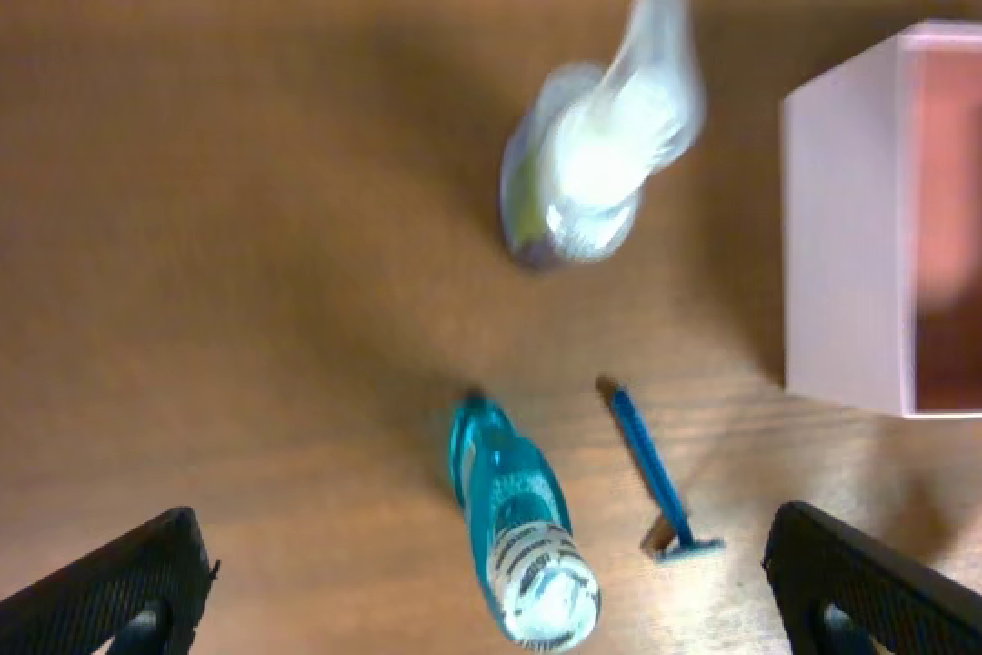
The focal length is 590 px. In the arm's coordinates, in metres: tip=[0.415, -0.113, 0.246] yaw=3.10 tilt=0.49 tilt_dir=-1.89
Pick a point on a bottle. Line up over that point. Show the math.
Bottle: at (535, 575)
Where the gripper would land: (432, 390)
Error right in the image ≈ 0.026 m
Error up in the image ≈ -0.041 m
Image right, in the arm's axes = (cos(yaw), sin(yaw)) = (cos(3.10), sin(3.10)) = (-0.999, 0.042)
Image up, in the arm's axes = (-sin(yaw), cos(yaw)) = (-0.042, -0.999)
Move = error right × image right + error up × image up = 0.026 × (-0.999, 0.042) + (-0.041) × (-0.042, -0.999) = (-0.024, 0.042) m
Goal = tip + move = (0.415, -0.113) + (-0.024, 0.042) = (0.391, -0.071) m
Distance to move = √((-0.024)² + 0.042²) = 0.048 m
Lined up before moving (within 0.02 m)? 0.048 ≥ 0.02, so no
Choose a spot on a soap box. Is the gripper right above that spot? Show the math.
Soap box: at (931, 128)
Where the gripper would land: (432, 390)
Error right in the image ≈ 0.330 m
Error up in the image ≈ 0.173 m
Image right, in the arm's axes = (cos(yaw), sin(yaw)) = (cos(3.10), sin(3.10)) = (-0.999, 0.042)
Image up, in the arm's axes = (-sin(yaw), cos(yaw)) = (-0.042, -0.999)
Move = error right × image right + error up × image up = 0.330 × (-0.999, 0.042) + 0.173 × (-0.042, -0.999) = (-0.337, -0.159) m
Goal = tip + move = (0.415, -0.113) + (-0.337, -0.159) = (0.078, -0.272) m
Distance to move = √((-0.337)² + (-0.159)²) = 0.373 m
Lined up (within 0.02 m)? 0.373 ≥ 0.02, so no
